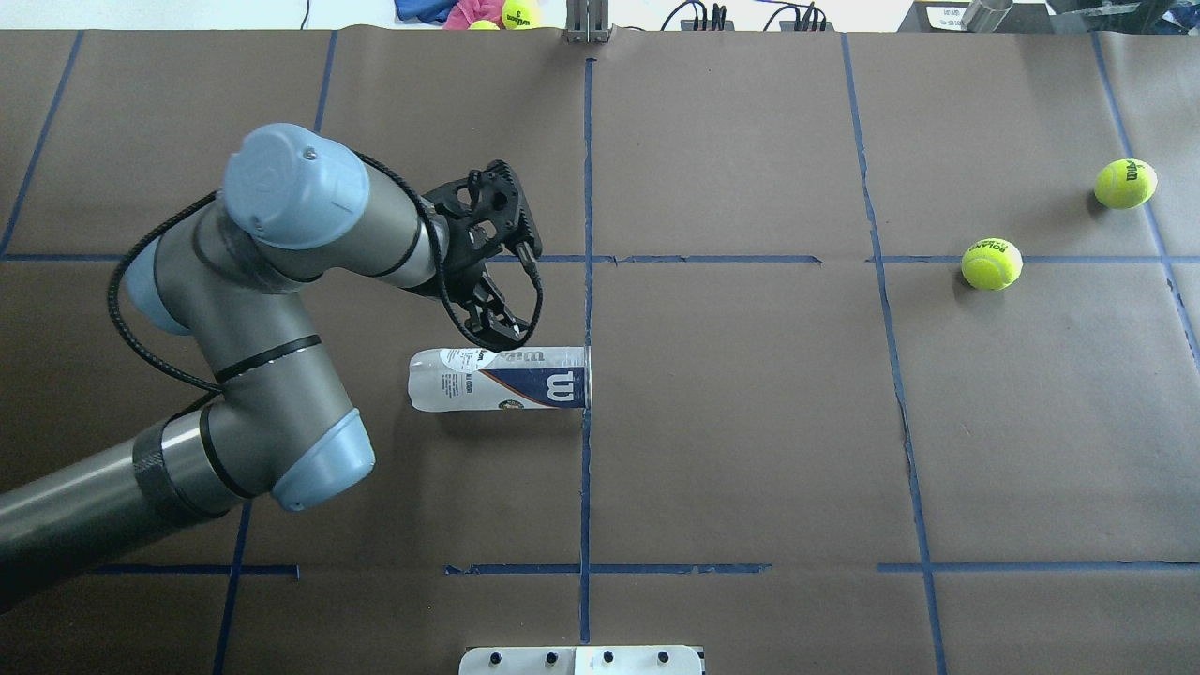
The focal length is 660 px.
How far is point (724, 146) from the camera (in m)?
0.968
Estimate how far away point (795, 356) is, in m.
0.853
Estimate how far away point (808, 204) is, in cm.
93.1
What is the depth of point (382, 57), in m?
1.021
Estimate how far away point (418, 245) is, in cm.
48.9
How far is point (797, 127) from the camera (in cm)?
98.0
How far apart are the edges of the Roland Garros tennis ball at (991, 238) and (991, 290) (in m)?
0.066
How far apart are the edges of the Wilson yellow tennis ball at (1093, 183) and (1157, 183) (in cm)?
6.9
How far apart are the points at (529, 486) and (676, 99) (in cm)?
60.7
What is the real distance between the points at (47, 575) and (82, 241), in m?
0.632
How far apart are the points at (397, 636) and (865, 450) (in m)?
0.590
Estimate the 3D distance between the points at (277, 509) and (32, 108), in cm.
74.5
